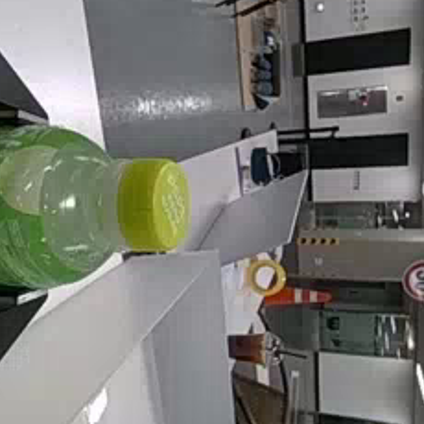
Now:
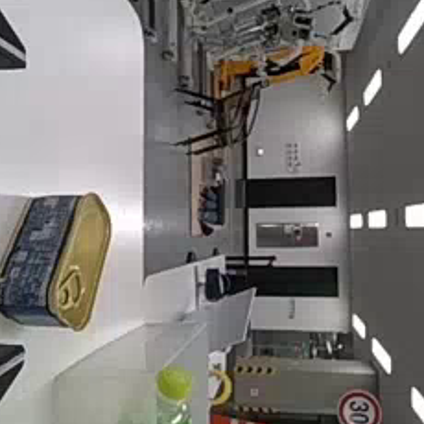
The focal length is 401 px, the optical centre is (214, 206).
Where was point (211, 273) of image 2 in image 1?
[257, 154]
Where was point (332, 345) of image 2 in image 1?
[399, 214]
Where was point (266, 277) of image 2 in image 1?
[328, 149]
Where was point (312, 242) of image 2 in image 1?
[380, 108]
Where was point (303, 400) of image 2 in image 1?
[367, 268]
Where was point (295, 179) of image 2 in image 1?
[362, 36]
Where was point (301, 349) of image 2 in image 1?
[366, 219]
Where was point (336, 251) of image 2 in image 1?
[407, 116]
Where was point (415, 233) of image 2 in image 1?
out of view
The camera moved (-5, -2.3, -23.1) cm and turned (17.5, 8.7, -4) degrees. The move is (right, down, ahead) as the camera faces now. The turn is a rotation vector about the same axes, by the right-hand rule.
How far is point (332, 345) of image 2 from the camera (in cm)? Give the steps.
Same point in image 1: (399, 214)
Lens distortion: small
Corrected for the turn = (399, 214) rotated by (-17.5, -8.7, 4) degrees = (332, 348)
Shift in y = 348 − 345 = 3 px, too small to triangulate
Estimated depth ≈ 1057.6 cm
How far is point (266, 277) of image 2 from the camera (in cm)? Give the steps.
Same point in image 1: (328, 149)
Lens distortion: small
Corrected for the turn = (328, 149) rotated by (-17.5, -8.7, 4) degrees = (264, 278)
Shift in x = 264 − 266 = -2 px, too small to triangulate
Estimated depth ≈ 1085.7 cm
